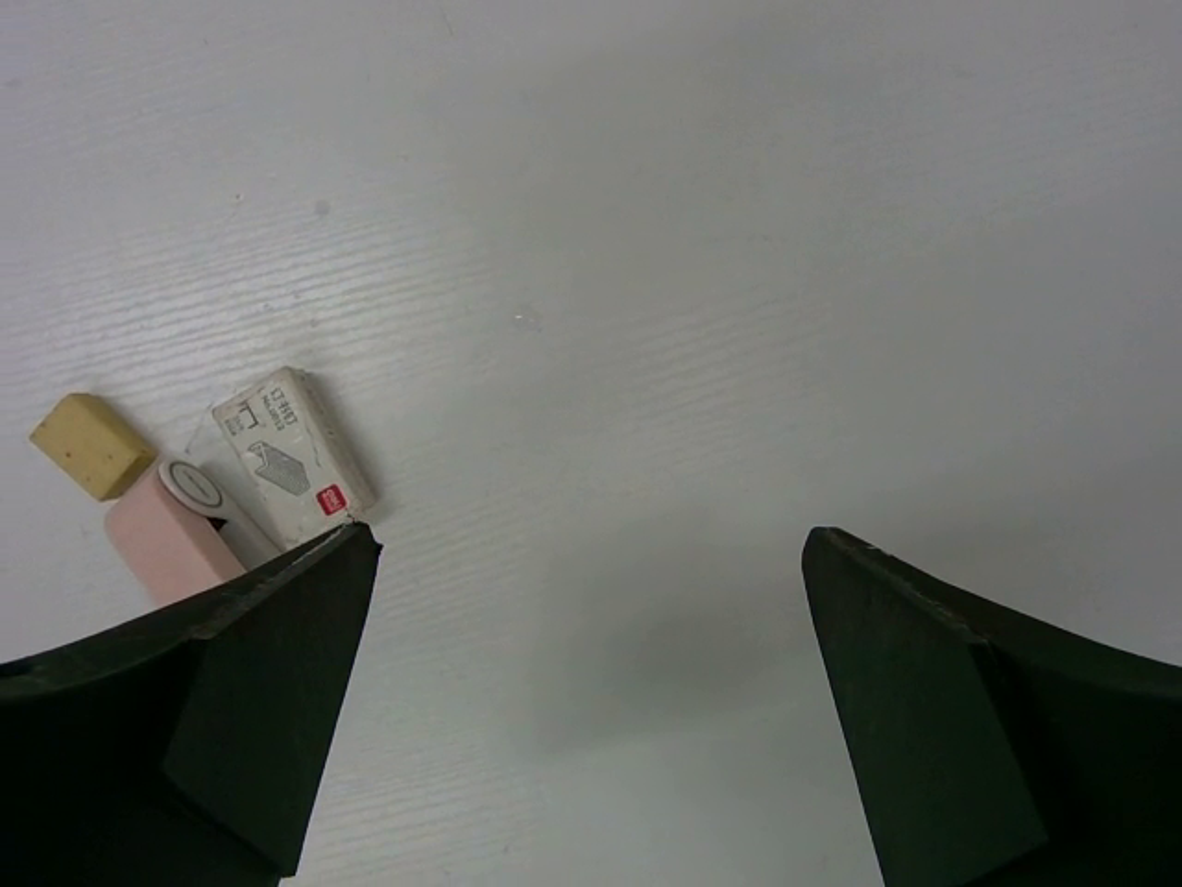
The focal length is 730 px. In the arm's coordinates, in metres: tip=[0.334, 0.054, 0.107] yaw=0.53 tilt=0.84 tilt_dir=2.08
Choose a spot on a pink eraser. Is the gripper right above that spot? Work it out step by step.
Pink eraser: pixel (170, 546)
Spot straight below the gripper: (585, 496)
Error right in the image ≈ -0.127 m
Error up in the image ≈ -0.011 m
Image right, in the arm's axes = (cos(yaw), sin(yaw)) = (cos(0.53), sin(0.53)) = (0.863, 0.506)
Image up, in the arm's axes = (-sin(yaw), cos(yaw)) = (-0.506, 0.863)
Move = error right · image right + error up · image up = -0.127 · (0.863, 0.506) + (-0.011) · (-0.506, 0.863) = (-0.104, -0.074) m
Target = tip + move = (0.334, 0.054) + (-0.104, -0.074) = (0.230, -0.020) m
Length of the move = √((-0.104)² + (-0.074)²) = 0.128 m
Lined up (within 0.02 m)? 0.128 ≥ 0.02, so no
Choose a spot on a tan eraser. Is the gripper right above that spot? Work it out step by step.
Tan eraser: pixel (84, 435)
Spot straight below the gripper: (585, 496)
Error right in the image ≈ -0.168 m
Error up in the image ≈ 0.023 m
Image right, in the arm's axes = (cos(yaw), sin(yaw)) = (cos(0.53), sin(0.53)) = (0.863, 0.506)
Image up, in the arm's axes = (-sin(yaw), cos(yaw)) = (-0.506, 0.863)
Move = error right · image right + error up · image up = -0.168 · (0.863, 0.506) + 0.023 · (-0.506, 0.863) = (-0.157, -0.065) m
Target = tip + move = (0.334, 0.054) + (-0.157, -0.065) = (0.177, -0.011) m
Length of the move = √((-0.157)² + (-0.065)²) = 0.170 m
Lined up (within 0.02 m)? 0.170 ≥ 0.02, so no
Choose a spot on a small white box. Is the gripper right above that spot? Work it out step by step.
Small white box: pixel (301, 466)
Spot straight below the gripper: (585, 496)
Error right in the image ≈ -0.094 m
Error up in the image ≈ 0.012 m
Image right, in the arm's axes = (cos(yaw), sin(yaw)) = (cos(0.53), sin(0.53)) = (0.863, 0.506)
Image up, in the arm's axes = (-sin(yaw), cos(yaw)) = (-0.506, 0.863)
Move = error right · image right + error up · image up = -0.094 · (0.863, 0.506) + 0.012 · (-0.506, 0.863) = (-0.087, -0.037) m
Target = tip + move = (0.334, 0.054) + (-0.087, -0.037) = (0.247, 0.017) m
Length of the move = √((-0.087)² + (-0.037)²) = 0.095 m
Lined up (within 0.02 m)? 0.095 ≥ 0.02, so no
